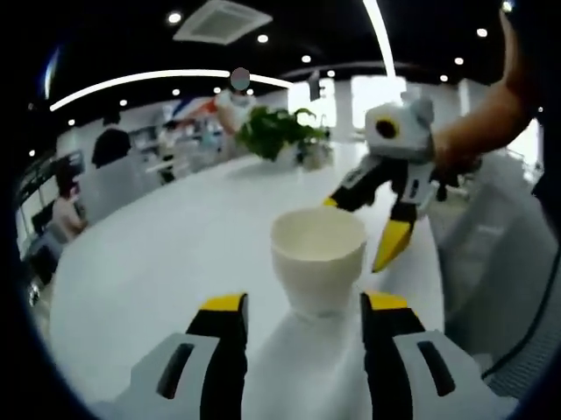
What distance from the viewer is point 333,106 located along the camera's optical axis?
495.4 cm

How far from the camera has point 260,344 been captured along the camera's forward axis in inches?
6.19

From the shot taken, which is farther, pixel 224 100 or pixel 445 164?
pixel 224 100

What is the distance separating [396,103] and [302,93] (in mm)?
6265

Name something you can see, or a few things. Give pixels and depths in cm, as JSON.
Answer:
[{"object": "paper cup", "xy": [317, 259], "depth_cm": 11.6}, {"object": "potted plant", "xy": [279, 131], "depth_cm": 68.0}, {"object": "white table", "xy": [158, 262], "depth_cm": 27.5}]

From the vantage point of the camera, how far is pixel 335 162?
912 millimetres

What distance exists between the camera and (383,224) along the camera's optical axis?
35.0 centimetres

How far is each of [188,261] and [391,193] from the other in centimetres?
52.7

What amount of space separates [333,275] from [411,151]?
0.15 meters

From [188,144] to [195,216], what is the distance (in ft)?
8.23

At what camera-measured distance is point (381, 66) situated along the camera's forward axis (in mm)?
3250

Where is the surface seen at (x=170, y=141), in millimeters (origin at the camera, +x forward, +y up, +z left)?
(3439, 1779, 3111)

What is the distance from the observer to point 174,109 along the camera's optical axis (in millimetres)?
3673

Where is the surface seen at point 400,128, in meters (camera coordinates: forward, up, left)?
(0.154, 0.088, -0.101)

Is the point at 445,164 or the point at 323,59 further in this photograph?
the point at 323,59

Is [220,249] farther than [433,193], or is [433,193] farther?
[220,249]

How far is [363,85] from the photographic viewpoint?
14.021 feet

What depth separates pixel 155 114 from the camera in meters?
3.23
